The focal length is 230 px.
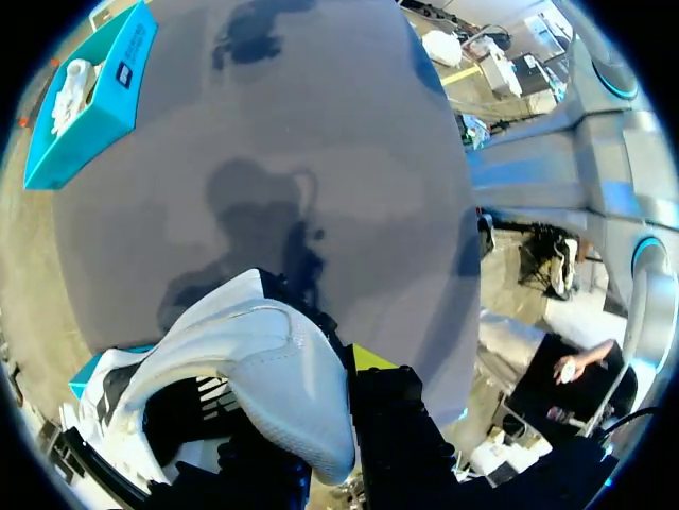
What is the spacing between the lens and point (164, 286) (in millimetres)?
293

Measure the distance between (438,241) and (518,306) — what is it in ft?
7.059

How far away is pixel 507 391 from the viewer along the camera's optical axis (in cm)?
69.8

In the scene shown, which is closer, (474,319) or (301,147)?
(301,147)

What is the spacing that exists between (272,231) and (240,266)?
74mm

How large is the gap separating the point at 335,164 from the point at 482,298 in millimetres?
1704

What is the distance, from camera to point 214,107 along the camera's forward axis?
0.877 ft

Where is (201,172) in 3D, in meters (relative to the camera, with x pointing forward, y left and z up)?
(0.284, 0.213, 0.136)

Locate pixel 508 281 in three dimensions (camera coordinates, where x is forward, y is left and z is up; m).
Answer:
(1.578, -1.535, -0.186)

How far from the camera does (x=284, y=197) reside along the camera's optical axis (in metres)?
0.324

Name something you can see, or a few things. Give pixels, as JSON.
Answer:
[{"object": "white shoe", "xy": [265, 360]}]

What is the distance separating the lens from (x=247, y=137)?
293 mm

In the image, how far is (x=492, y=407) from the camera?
2.092 metres

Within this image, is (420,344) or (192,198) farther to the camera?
(420,344)

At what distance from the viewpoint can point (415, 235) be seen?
0.388m

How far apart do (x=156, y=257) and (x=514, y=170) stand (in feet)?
2.981

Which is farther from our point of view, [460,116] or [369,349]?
[460,116]

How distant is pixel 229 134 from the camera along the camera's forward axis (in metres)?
0.285
